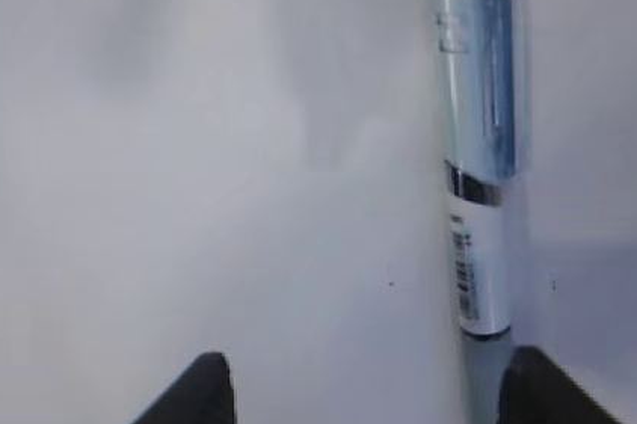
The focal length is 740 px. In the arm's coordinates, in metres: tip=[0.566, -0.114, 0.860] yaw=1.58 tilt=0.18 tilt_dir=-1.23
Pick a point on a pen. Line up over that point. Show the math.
Pen: pixel (479, 205)
Where the gripper would land: (397, 218)
Offset right in the picture ≈ 0.018 m
Offset up in the picture ≈ 0.008 m
Picture right, in the arm's axes = (cos(yaw), sin(yaw)) = (cos(1.58), sin(1.58)) = (-0.009, 1.000)
Picture up, in the arm's axes = (-sin(yaw), cos(yaw)) = (-1.000, -0.009)
Move = offset right × picture right + offset up × picture up = 0.018 × (-0.009, 1.000) + 0.008 × (-1.000, -0.009) = (-0.008, 0.018) m
New position = tip + move = (0.566, -0.114) + (-0.008, 0.018) = (0.558, -0.096) m
Length of the move = √((-0.008)² + 0.018²) = 0.01970 m
Lined up already (within 0.02 m)? 0.01970 < 0.02, so yes
